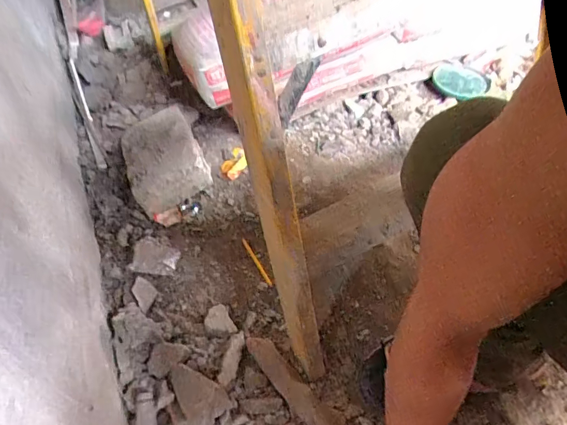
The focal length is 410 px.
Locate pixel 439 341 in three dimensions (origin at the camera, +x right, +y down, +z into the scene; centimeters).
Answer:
(13.3, 11.0, 34.7)

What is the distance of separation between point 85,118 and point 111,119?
77mm

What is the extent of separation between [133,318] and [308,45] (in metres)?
0.638

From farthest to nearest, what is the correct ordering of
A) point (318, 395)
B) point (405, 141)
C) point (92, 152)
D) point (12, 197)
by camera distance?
point (92, 152) > point (405, 141) > point (318, 395) > point (12, 197)

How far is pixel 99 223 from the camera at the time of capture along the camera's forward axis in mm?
1032

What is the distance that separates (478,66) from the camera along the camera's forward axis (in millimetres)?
1241

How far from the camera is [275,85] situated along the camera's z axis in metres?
0.417

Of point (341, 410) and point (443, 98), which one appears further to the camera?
point (443, 98)

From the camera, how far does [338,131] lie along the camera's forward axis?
43.42 inches

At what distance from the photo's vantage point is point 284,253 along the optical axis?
21.86 inches

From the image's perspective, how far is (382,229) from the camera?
0.610 m

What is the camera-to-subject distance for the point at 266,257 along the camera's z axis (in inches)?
36.05

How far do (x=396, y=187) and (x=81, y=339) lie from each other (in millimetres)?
583

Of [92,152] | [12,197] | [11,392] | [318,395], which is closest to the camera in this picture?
[11,392]

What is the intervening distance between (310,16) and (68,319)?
1.961 feet

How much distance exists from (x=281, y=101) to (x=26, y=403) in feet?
1.482

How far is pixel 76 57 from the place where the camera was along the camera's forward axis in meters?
1.361

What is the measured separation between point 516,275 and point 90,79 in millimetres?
1406

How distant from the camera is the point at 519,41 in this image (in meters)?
1.316

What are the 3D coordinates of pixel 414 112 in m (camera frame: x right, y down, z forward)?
(0.364, -0.278, 1.135)

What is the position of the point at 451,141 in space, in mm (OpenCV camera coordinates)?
(166, -70, 401)

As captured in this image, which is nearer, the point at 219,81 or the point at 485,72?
the point at 219,81
